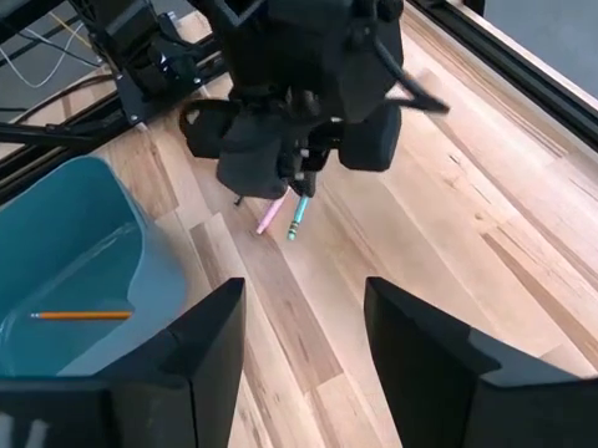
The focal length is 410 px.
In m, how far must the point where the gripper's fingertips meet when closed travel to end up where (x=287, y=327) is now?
0.31

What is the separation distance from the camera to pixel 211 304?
3.35 inches

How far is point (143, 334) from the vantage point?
16.11 inches

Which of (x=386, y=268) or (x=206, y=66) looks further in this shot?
(x=206, y=66)

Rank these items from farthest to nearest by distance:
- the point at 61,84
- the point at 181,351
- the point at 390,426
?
the point at 61,84 → the point at 390,426 → the point at 181,351

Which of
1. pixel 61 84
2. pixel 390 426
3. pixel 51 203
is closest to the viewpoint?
pixel 390 426

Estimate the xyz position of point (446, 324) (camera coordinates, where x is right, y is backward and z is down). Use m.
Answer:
(0.028, -0.079, 0.019)

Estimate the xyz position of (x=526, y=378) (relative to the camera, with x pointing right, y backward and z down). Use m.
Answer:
(0.032, -0.060, 0.022)

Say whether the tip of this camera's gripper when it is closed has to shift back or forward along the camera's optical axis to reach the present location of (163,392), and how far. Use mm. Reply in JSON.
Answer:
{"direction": "back", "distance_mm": 63}

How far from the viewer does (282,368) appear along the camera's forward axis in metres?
0.39

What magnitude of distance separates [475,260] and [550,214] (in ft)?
0.28

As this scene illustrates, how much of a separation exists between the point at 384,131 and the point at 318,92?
80 mm

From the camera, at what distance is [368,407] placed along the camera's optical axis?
14.26 inches

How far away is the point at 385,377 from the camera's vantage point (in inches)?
3.65

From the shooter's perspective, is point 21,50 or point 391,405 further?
point 21,50

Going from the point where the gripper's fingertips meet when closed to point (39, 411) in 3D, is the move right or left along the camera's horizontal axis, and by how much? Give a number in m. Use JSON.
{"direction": "left", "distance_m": 0.026}

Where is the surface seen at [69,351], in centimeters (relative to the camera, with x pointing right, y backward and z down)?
(-26.8, -45.1, 14.9)

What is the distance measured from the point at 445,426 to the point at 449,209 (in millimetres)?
384

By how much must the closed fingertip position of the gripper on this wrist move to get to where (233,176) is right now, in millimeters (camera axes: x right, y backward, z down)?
(-51, -186, -54)

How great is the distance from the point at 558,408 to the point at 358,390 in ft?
1.15

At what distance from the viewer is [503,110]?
1.523 feet

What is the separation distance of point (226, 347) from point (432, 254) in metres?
0.36

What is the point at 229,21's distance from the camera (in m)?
0.23

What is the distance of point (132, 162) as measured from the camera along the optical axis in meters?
0.57

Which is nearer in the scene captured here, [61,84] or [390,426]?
[390,426]

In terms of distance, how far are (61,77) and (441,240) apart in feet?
7.94

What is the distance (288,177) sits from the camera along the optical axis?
302 millimetres
